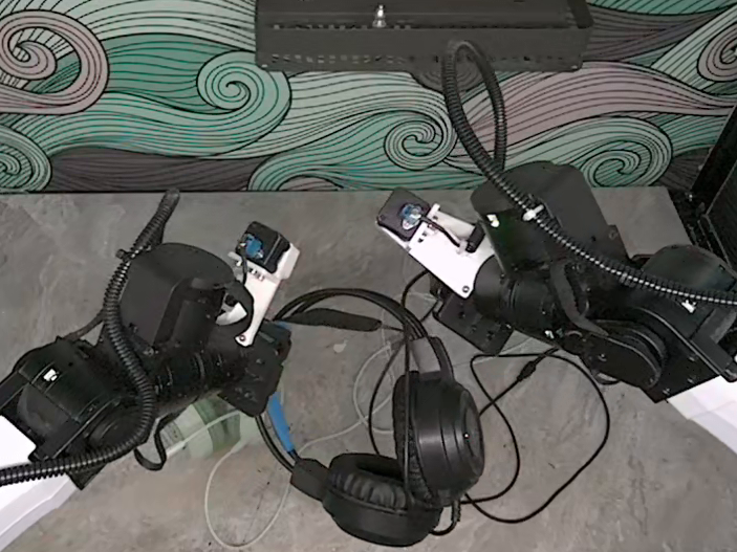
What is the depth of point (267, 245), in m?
0.598
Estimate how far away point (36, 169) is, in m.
1.253
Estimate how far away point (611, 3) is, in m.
1.043
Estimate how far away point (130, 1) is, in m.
1.038
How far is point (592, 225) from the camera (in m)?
0.472
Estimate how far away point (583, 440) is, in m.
0.966
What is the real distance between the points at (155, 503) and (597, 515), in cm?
52.5
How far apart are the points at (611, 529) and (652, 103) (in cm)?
65.4
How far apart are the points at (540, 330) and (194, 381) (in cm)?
24.7
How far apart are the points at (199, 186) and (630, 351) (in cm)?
92.5
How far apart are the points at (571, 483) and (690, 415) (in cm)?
52.9
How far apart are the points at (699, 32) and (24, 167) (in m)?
1.047
